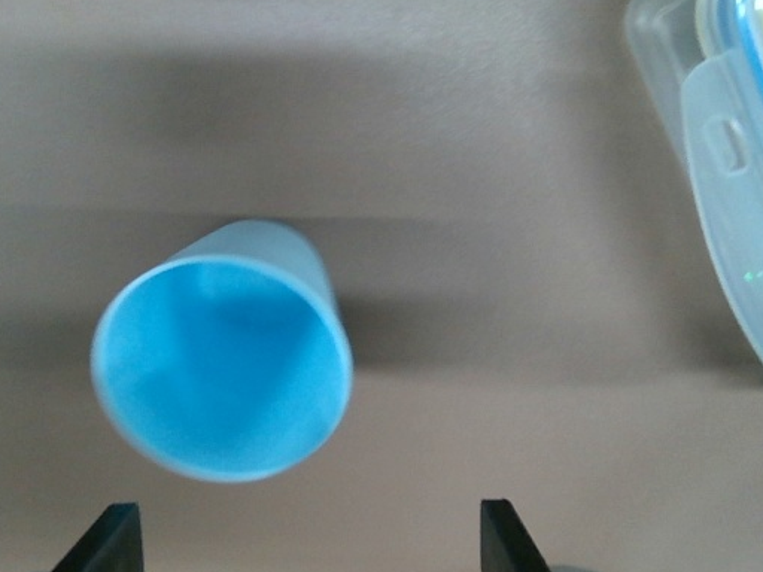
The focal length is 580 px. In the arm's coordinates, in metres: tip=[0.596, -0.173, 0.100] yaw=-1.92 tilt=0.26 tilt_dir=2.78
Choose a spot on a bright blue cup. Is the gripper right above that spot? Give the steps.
Bright blue cup: pixel (203, 359)
Where the gripper would land: (317, 453)
Offset right in the image ≈ -0.046 m
Offset up in the image ≈ 0.010 m
Image right, in the arm's axes = (cos(yaw), sin(yaw)) = (cos(-1.92), sin(-1.92)) = (-0.342, -0.940)
Image up, in the arm's axes = (-sin(yaw), cos(yaw)) = (0.940, -0.342)
Move = offset right × image right + offset up × image up = -0.046 × (-0.342, -0.940) + 0.010 × (0.940, -0.342) = (0.025, 0.040) m
New position = tip + move = (0.596, -0.173) + (0.025, 0.040) = (0.621, -0.133) m
Distance to move = √(0.025² + 0.040²) = 0.047 m
Lined up (within 0.02 m)? 0.047 ≥ 0.02, so no
